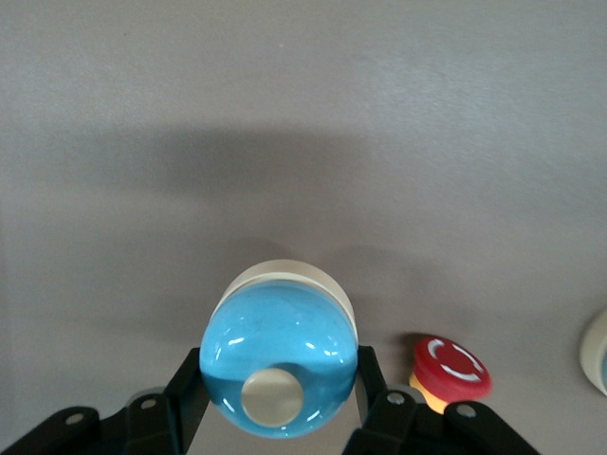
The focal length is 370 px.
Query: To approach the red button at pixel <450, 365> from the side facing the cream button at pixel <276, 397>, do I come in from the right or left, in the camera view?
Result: left
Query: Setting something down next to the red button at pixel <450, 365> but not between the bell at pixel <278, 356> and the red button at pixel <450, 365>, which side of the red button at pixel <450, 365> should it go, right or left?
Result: right
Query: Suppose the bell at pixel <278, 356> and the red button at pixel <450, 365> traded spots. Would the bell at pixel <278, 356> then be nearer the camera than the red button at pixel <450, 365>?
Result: no
